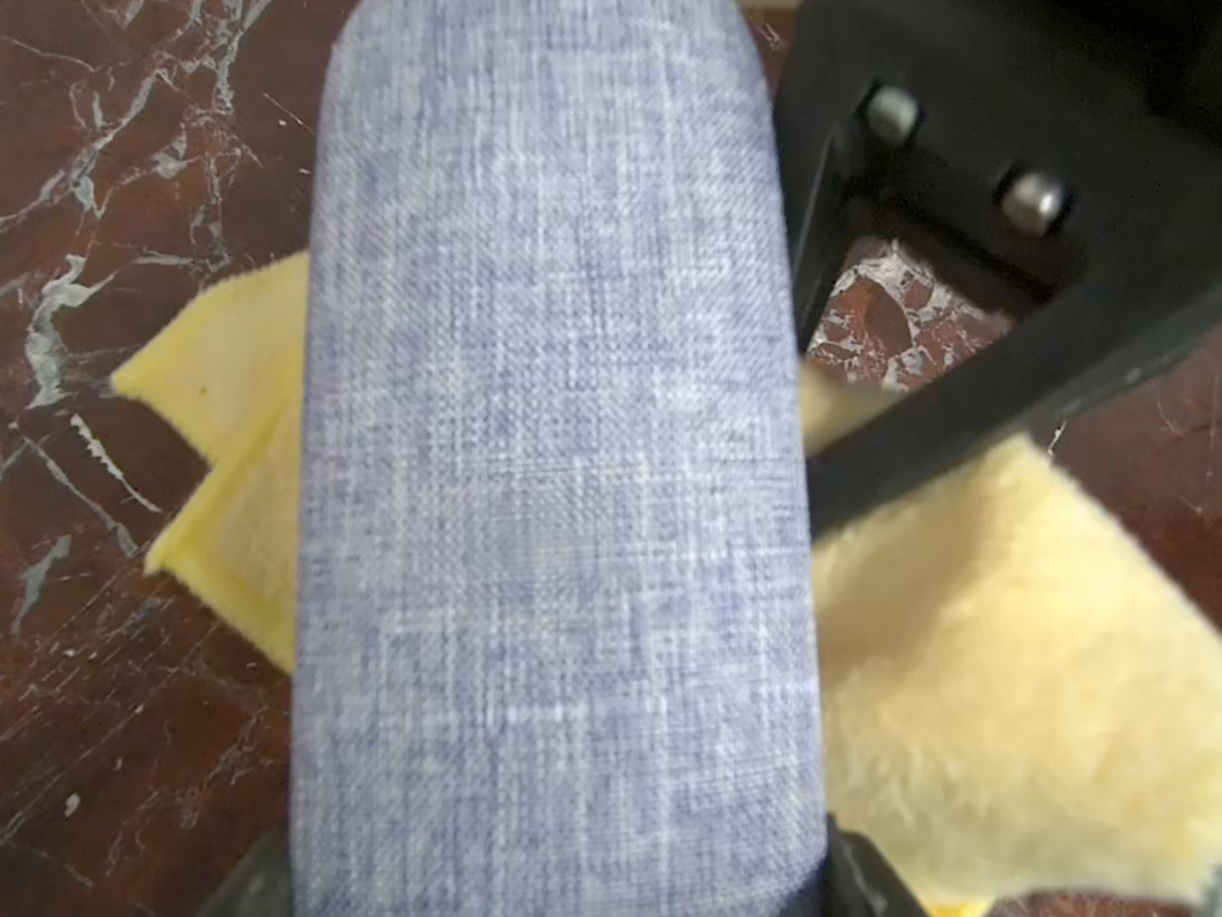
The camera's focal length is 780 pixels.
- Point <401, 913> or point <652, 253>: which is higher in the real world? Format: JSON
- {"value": "point <652, 253>"}
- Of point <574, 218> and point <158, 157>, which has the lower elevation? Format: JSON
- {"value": "point <158, 157>"}
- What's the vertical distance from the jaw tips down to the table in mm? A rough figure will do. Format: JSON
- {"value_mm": 92}
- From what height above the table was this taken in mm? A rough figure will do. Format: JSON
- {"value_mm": 197}
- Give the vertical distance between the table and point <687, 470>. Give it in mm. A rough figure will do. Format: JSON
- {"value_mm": 124}
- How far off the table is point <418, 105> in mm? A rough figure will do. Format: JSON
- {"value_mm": 127}
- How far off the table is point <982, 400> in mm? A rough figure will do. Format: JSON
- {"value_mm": 125}
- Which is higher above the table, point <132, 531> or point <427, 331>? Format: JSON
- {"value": "point <427, 331>"}
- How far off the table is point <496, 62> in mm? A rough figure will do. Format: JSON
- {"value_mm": 131}
